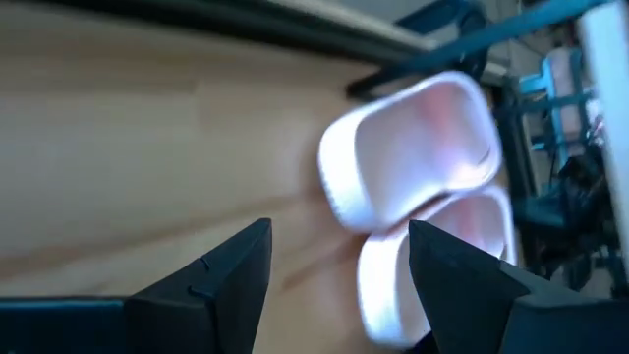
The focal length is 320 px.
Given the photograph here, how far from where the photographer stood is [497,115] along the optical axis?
473 millimetres

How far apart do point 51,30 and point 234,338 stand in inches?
5.21

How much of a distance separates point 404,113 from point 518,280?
187 mm

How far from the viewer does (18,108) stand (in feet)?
0.359

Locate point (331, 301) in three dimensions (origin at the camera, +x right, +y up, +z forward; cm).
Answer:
(0.9, -7.4, 19.5)

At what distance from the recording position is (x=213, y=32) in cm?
16.7

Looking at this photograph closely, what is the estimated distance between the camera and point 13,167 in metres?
0.106

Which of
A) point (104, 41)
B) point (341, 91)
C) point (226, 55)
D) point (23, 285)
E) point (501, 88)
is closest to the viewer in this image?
point (23, 285)

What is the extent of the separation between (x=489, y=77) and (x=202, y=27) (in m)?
0.395

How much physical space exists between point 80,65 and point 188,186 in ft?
0.206

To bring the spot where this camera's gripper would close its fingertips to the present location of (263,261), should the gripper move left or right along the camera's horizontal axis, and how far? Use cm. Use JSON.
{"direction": "left", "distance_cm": 2.5}

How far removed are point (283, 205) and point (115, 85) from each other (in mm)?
98

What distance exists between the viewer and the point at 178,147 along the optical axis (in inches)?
5.72

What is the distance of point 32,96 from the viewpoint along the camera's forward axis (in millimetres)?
112

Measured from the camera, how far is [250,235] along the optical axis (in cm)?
9.0

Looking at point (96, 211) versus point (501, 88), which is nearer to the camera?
point (96, 211)

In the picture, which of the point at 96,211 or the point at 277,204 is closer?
the point at 96,211

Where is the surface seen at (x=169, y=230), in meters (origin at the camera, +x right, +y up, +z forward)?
(-0.064, -0.022, 0.137)

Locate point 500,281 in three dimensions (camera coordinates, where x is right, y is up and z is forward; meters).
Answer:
(0.037, -0.021, 0.064)

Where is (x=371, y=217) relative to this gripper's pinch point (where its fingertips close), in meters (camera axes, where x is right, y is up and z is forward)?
(0.022, -0.003, 0.075)

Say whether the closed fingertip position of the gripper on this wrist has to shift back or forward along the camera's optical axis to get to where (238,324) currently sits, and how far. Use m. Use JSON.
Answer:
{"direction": "back", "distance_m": 0.038}

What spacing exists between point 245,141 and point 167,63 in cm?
5.1

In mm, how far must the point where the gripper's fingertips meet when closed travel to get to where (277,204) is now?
76

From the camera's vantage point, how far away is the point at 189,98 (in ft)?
0.499

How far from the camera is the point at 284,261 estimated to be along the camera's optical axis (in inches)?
6.92

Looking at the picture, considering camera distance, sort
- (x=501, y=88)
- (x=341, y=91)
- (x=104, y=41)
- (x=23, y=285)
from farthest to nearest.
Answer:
(x=501, y=88) > (x=341, y=91) > (x=104, y=41) > (x=23, y=285)

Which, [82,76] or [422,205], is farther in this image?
[422,205]
